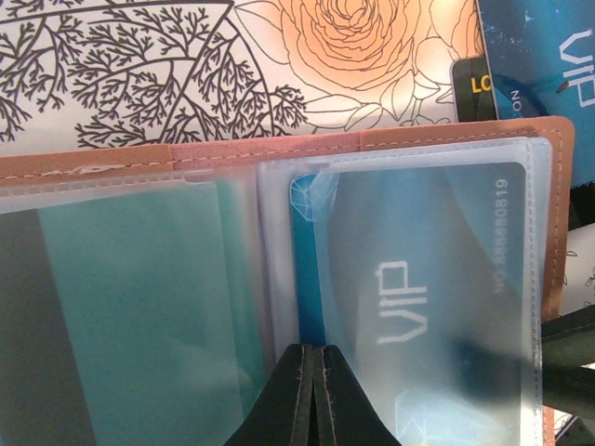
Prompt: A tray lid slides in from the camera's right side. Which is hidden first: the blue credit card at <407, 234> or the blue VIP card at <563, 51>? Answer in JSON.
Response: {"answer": "the blue VIP card"}

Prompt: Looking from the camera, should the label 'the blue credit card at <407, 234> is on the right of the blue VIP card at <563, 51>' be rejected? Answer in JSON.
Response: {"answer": "yes"}

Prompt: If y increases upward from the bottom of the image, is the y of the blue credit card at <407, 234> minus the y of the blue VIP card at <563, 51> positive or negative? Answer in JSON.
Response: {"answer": "negative"}

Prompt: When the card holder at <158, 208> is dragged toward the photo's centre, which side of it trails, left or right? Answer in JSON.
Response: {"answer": "left"}

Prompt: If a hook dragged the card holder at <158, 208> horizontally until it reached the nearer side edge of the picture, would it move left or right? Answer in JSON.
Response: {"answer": "left"}

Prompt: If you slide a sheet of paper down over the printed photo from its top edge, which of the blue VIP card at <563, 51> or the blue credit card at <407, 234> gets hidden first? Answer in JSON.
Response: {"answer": "the blue VIP card"}

